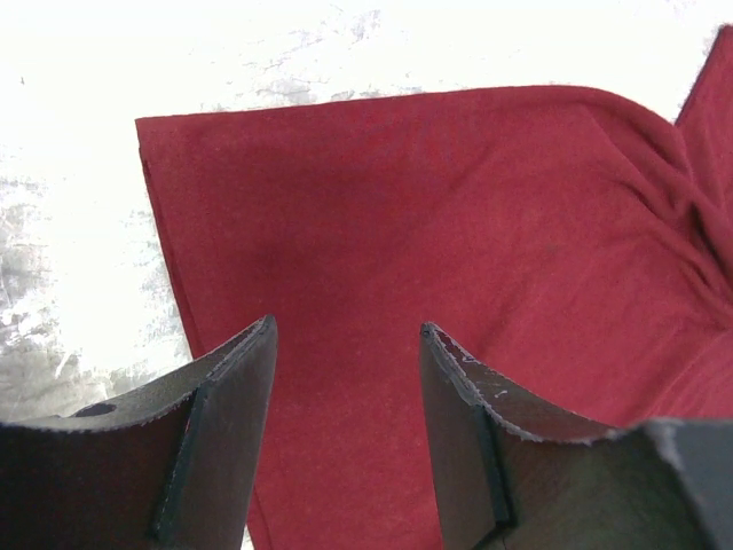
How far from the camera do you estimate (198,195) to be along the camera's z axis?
0.218 metres

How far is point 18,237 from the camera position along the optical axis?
0.637 ft

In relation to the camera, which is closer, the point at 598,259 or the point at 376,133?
the point at 376,133

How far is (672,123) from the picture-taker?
1.085 feet

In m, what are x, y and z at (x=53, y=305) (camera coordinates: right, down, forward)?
(-0.144, 0.013, 0.205)

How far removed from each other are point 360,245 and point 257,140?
0.079 meters

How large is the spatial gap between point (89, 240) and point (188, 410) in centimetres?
16.3

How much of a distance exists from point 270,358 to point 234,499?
0.046 m

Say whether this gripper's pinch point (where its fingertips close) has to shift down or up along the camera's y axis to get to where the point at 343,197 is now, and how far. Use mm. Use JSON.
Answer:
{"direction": "up", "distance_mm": 62}

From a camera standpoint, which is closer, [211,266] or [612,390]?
[211,266]

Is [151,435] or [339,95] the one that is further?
[339,95]

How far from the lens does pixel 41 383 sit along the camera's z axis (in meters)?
0.211

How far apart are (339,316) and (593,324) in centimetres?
21.2

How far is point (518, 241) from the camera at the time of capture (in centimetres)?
29.9

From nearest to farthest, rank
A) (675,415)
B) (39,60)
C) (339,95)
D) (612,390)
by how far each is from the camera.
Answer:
1. (39,60)
2. (339,95)
3. (612,390)
4. (675,415)

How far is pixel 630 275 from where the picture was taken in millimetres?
350

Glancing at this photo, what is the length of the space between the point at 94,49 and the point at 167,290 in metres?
0.110

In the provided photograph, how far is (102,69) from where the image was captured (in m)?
0.191

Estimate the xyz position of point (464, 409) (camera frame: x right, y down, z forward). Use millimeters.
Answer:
(18, 24, 83)

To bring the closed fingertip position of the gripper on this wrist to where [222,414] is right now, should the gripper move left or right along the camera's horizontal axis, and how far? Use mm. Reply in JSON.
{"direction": "left", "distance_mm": 24}

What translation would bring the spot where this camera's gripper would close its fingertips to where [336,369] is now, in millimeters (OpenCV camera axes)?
(-11, 37, 120)

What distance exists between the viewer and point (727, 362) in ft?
1.424

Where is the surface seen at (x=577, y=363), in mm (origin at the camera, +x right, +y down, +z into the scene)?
(168, 68, 351)

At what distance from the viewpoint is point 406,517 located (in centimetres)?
31.9

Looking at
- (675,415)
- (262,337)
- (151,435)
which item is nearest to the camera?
(151,435)

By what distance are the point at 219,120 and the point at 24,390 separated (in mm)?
157

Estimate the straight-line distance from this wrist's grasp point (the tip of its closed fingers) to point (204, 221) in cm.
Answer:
11.3
